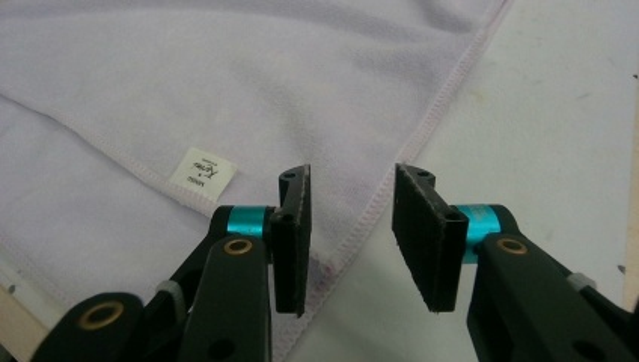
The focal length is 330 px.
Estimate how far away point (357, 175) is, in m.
0.149
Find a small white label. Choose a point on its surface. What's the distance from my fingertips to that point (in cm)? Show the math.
Where the fingertips would meet: at (344, 205), depth ~ 11.2 cm
Small white label: at (202, 168), depth ~ 15.7 cm
Ahead = object depth - fingertip depth = 15.7 - 11.2 = 4.5 cm
Right of the fingertips ~ -6.5 cm
Down from the fingertips ~ -1.5 cm
Distance = sqrt(ahead**2 + right**2 + down**2) = sqrt(4.5**2 + (-6.5)**2 + (-1.5)**2) = 8.0 cm
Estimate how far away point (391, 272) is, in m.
0.122
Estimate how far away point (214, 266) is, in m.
0.062
